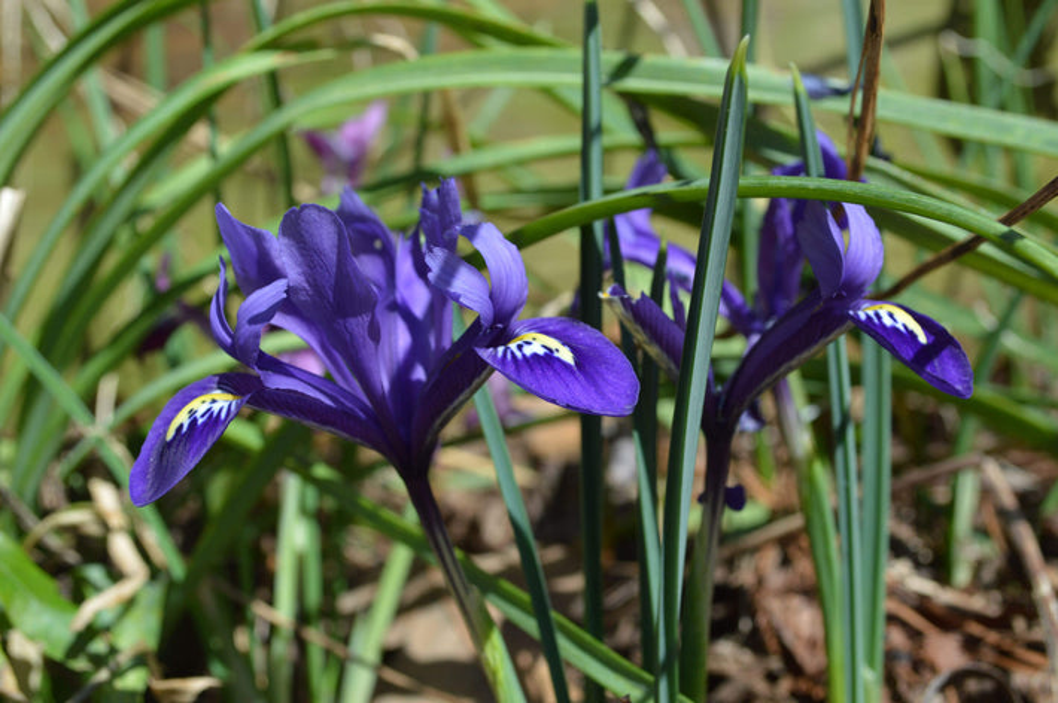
From the viewpoint of this photo, the spot at pixel (362, 416) is 0.161 m away.
Between the spot at pixel (763, 148) and the spot at pixel (169, 438), the object deeper in the scene is the spot at pixel (763, 148).
The scene depth at the dark purple veined petal at (333, 298) is 0.156 m.
From where the picture was taken, the spot at pixel (306, 288) is about 0.154 m away.
